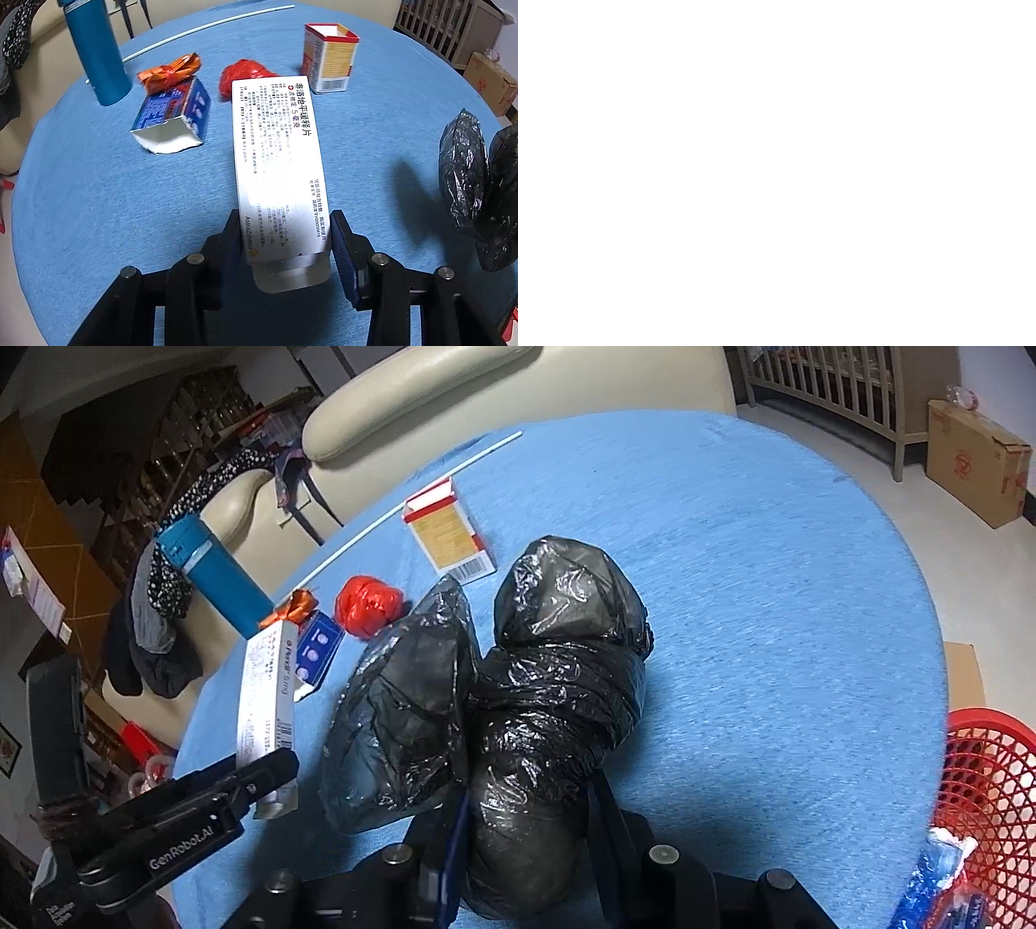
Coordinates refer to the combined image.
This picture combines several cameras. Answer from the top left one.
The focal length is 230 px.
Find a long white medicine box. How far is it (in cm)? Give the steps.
Location: (276, 158)
Edges: (238, 188), (324, 180)
Apparent span = sqrt((324 - 238)**2 + (188 - 180)**2) = 86 px
Actual span ~ 4.3 cm
Depth = focal length * actual span / apparent span = 230 * 4.3 / 86 = 11.5 cm
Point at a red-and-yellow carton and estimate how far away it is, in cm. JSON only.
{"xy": [328, 59], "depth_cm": 24.2}
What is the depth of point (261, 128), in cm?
11.7
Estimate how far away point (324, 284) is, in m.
0.146
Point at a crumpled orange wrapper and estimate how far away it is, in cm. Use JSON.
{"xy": [169, 74], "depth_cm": 20.5}
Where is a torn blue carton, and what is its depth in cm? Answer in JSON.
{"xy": [173, 113], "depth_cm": 19.1}
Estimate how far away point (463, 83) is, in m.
0.356
